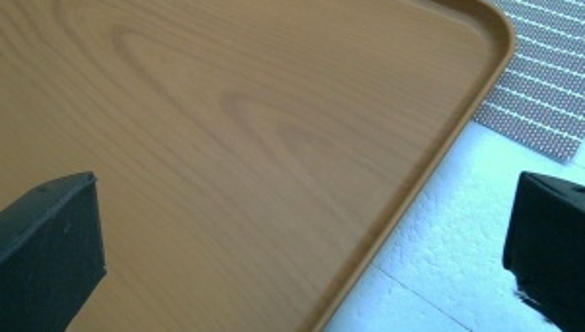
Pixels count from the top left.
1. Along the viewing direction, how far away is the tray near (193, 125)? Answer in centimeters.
22.1 cm
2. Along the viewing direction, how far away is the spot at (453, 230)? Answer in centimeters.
18.8 cm
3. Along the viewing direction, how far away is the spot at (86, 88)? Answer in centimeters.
24.0 cm
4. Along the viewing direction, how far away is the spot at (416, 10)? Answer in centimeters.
24.6 cm
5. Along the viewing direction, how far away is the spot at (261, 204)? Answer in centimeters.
19.5 cm
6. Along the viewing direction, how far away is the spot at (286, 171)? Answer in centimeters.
20.3 cm
